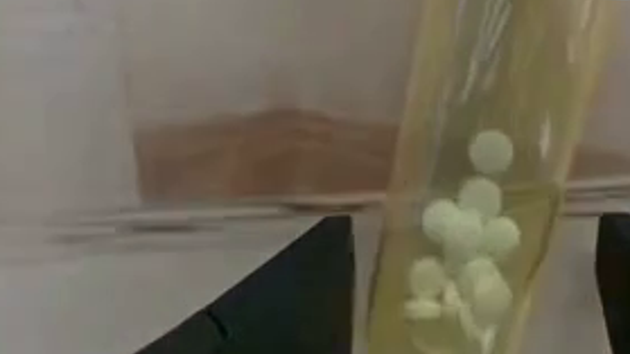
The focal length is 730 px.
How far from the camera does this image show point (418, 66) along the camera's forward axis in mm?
102

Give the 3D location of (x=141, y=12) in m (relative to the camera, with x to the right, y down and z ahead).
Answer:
(-0.024, -0.023, 0.106)

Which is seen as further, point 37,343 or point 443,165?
point 37,343

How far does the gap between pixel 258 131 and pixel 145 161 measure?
0.057ft

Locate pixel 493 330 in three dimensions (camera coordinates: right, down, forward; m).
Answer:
(0.026, 0.022, 0.106)

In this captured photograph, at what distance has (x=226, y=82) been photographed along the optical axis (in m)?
0.11

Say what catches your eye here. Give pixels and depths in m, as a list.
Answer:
- yellow medicine bottle [497, 183]: 0.101 m

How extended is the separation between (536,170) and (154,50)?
0.06m

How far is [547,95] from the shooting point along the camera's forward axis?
0.10 meters

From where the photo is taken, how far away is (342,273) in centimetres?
9.1

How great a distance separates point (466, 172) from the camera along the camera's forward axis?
3.98 inches

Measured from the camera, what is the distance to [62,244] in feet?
0.38

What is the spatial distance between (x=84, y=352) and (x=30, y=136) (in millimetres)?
35

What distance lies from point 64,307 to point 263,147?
0.132 ft

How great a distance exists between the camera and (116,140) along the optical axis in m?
0.11

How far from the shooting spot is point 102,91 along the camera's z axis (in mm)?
110
